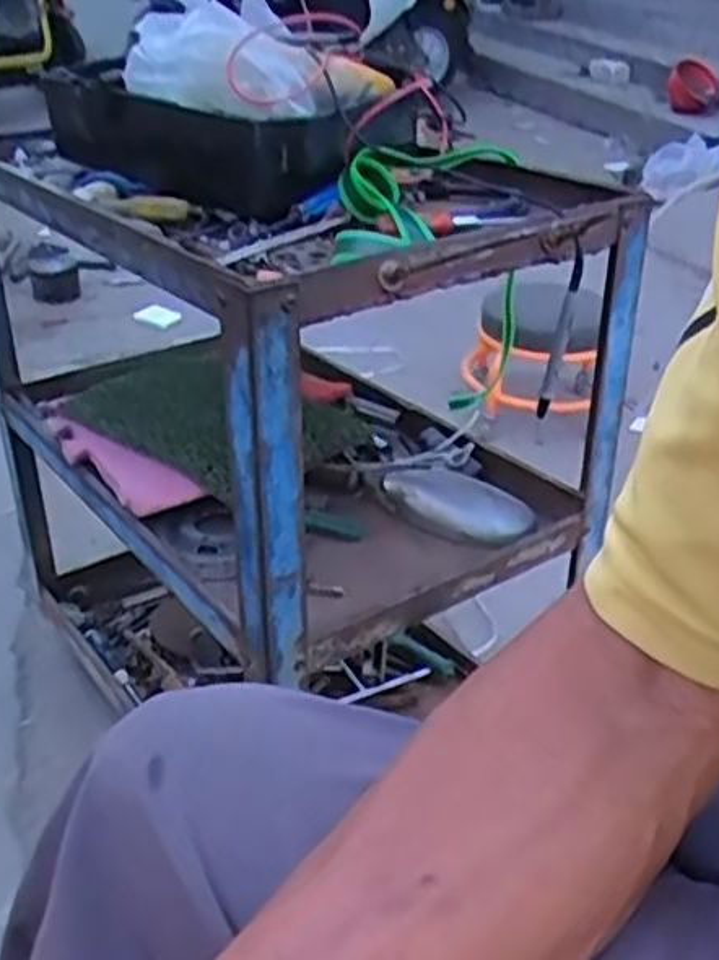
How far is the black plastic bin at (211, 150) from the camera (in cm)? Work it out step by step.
Edges: (41, 88), (343, 165)
Physical size ≈ 29.4 cm
Apparent size = √((343 - 41)² + (165 - 88)²) = 312 px
Focal length ≈ 970 px
Depth = focal length × physical size / apparent size = 970 × 29.4 / 312 = 91.4 cm
